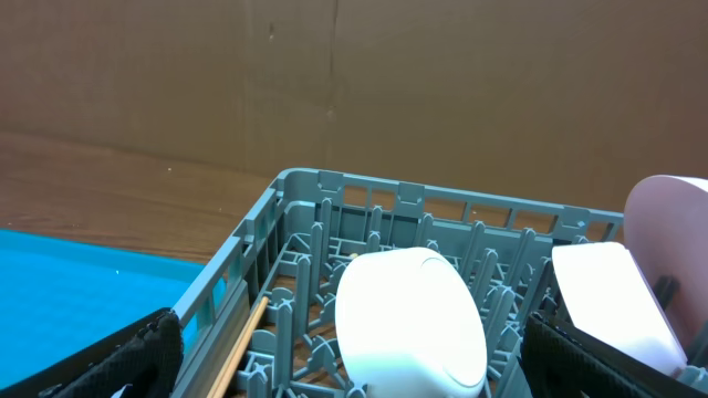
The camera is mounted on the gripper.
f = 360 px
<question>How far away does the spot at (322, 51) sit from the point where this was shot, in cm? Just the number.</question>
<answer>55.9</answer>
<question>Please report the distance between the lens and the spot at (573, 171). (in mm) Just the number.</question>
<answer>570</answer>
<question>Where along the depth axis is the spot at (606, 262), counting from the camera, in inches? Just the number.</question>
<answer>10.6</answer>
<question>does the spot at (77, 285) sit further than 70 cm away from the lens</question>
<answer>no</answer>
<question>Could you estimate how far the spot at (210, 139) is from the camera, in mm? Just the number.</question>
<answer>653</answer>
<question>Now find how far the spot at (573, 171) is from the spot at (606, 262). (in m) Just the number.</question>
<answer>0.354</answer>
